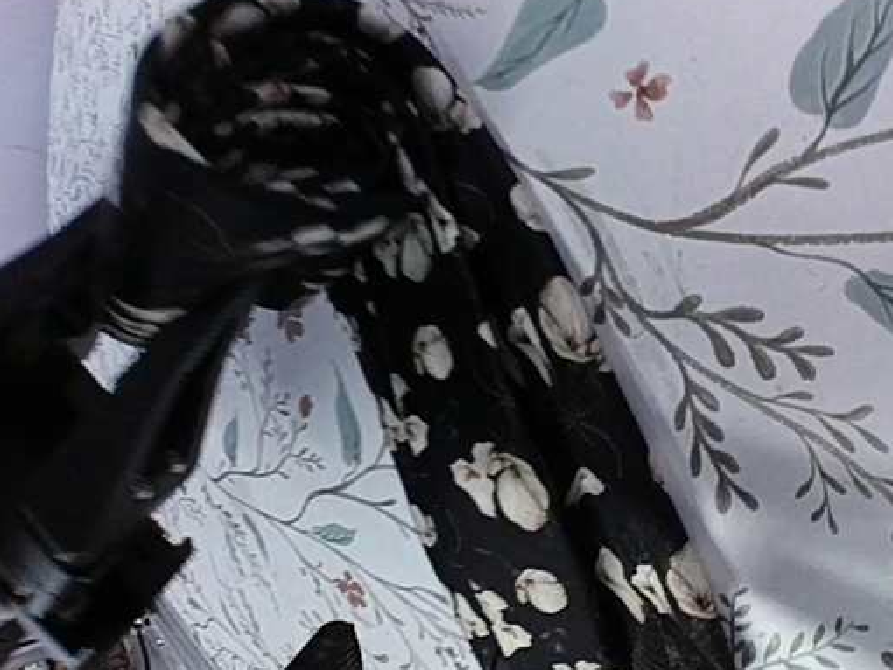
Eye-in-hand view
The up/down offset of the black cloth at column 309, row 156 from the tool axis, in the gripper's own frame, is 2.8 in up.
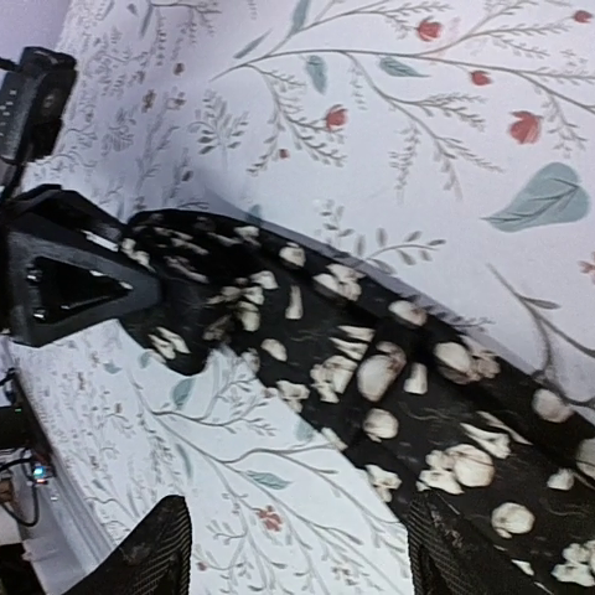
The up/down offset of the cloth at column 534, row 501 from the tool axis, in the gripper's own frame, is 0.5 in down.
